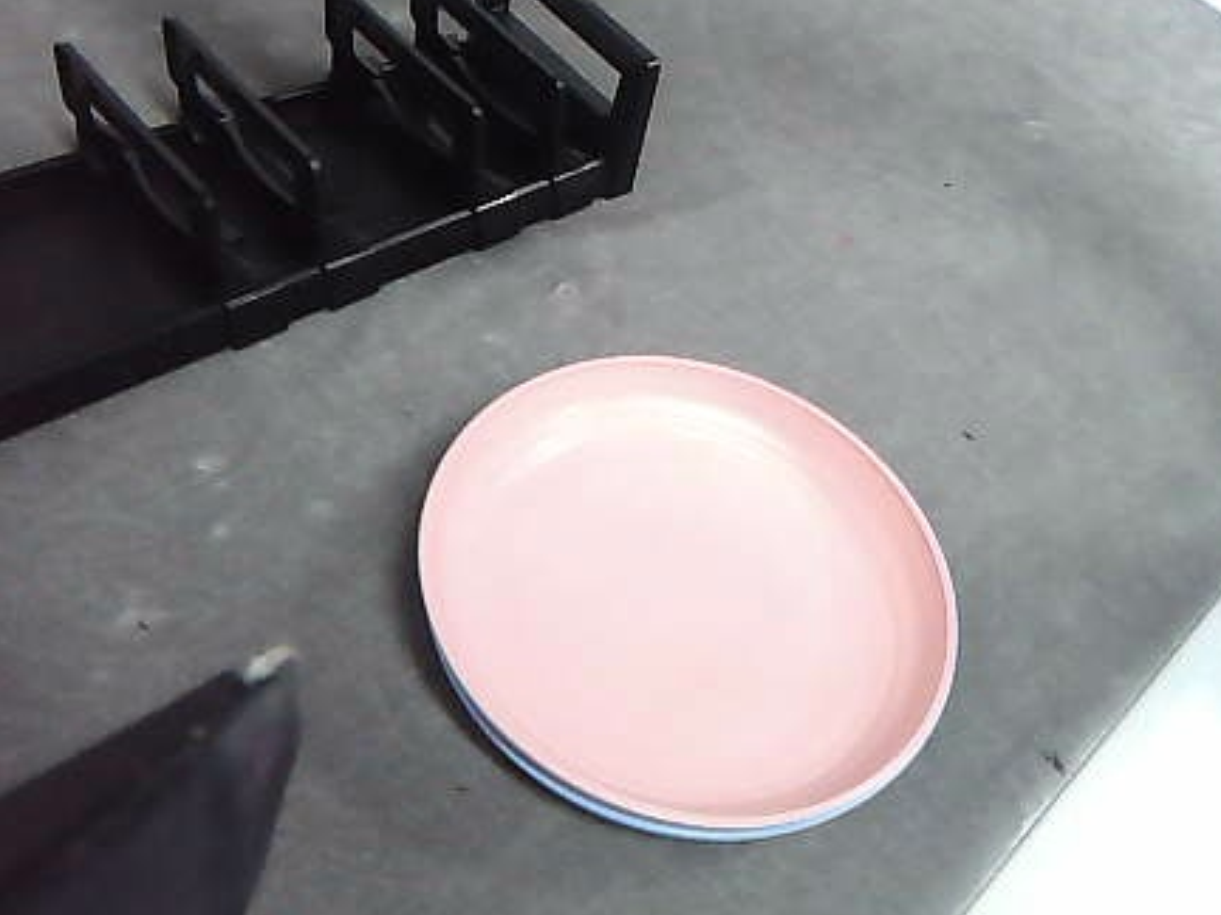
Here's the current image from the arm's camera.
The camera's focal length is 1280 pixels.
Prompt: Laying a cloth over one half of the frame, right or left, which half leaves the part of the black rack @ (32, 289) uncovered?
Response: right

Prompt: Which half of the picture (right or left) would you mask so that the part of the black rack @ (32, 289) disappears?
Response: left

